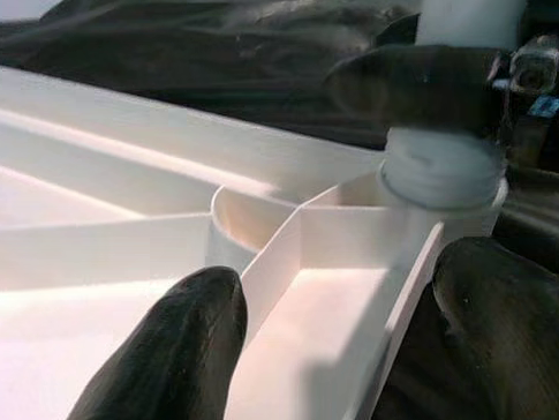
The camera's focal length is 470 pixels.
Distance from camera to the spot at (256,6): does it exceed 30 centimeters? Yep.
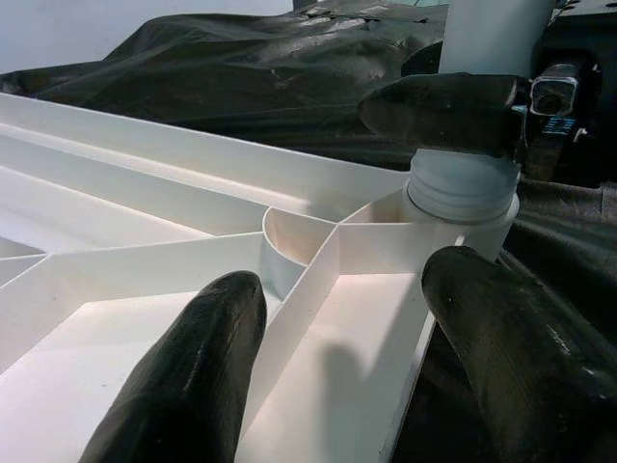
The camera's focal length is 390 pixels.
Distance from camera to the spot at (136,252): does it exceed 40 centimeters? Nope.
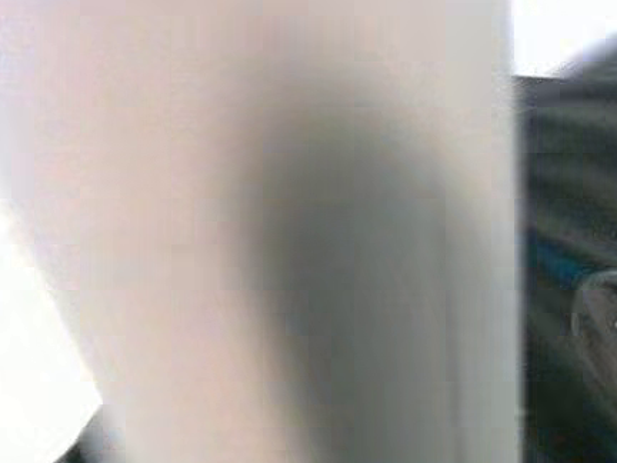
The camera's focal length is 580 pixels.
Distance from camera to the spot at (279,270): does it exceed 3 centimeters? Yep.
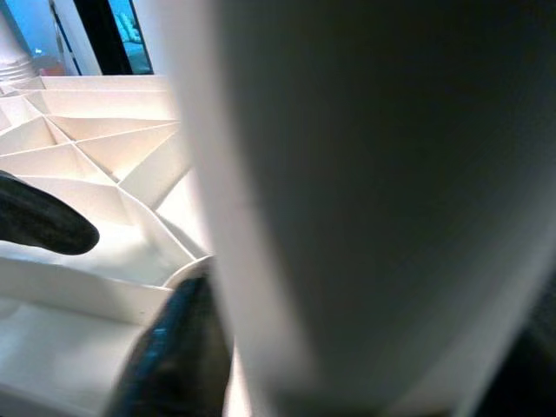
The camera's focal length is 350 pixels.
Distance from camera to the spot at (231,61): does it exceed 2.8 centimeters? Yep.
